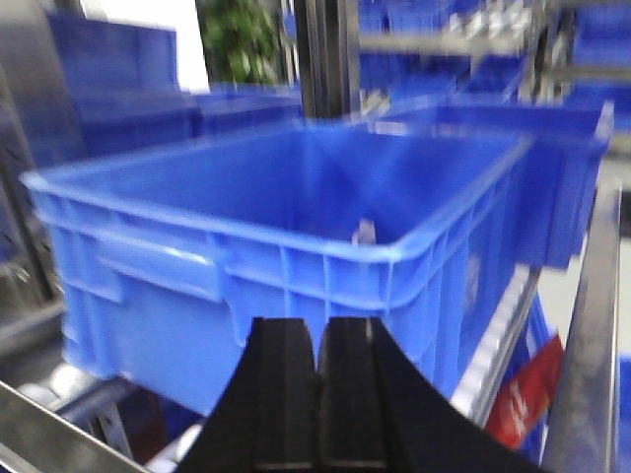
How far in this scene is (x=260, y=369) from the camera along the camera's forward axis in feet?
0.30

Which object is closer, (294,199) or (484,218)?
(484,218)

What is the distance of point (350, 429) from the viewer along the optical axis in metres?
0.08

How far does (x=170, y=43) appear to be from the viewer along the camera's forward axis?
3.805 ft

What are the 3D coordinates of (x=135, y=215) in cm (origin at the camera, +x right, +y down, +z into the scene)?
(-11.5, -0.4, 31.4)

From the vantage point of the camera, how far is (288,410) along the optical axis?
0.08 metres

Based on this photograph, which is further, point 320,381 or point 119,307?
point 119,307

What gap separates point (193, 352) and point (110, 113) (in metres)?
0.48

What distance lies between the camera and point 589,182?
0.57 m

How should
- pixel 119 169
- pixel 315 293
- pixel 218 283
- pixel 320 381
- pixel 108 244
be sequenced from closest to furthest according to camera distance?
pixel 320 381 < pixel 315 293 < pixel 218 283 < pixel 108 244 < pixel 119 169

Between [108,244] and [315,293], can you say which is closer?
[315,293]

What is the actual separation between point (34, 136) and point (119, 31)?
0.64 meters

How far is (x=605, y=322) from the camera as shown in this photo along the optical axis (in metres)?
0.47

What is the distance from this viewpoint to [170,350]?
35.4cm

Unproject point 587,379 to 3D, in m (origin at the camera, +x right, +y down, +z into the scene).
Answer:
(0.214, 0.125, 0.387)

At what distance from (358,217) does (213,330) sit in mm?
426

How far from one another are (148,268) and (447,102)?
2.429 ft

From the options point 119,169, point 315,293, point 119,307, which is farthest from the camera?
point 119,169

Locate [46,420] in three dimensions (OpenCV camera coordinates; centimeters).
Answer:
(-18.7, 13.9, 34.3)

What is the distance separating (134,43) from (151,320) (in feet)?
2.91

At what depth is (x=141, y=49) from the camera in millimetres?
1076

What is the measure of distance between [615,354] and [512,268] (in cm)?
18.7

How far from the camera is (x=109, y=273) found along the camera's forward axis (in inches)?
14.02
